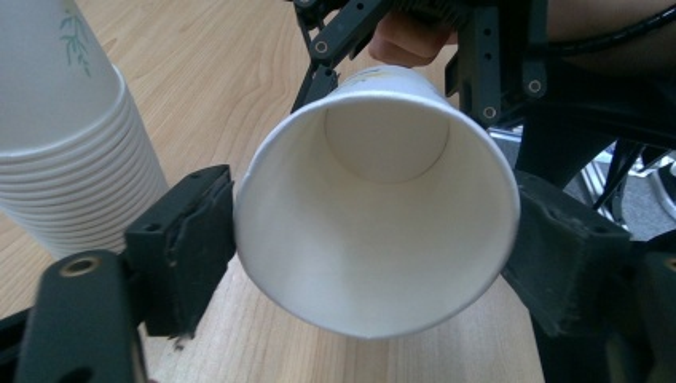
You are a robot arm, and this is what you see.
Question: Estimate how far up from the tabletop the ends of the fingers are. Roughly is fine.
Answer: 12 cm

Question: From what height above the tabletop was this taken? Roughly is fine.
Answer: 20 cm

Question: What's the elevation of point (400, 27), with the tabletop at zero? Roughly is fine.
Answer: 12 cm

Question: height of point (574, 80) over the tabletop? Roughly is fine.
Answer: 4 cm

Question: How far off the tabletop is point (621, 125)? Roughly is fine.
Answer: 2 cm

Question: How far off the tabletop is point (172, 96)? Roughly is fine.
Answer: 0 cm

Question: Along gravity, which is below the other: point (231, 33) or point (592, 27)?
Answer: Point (231, 33)

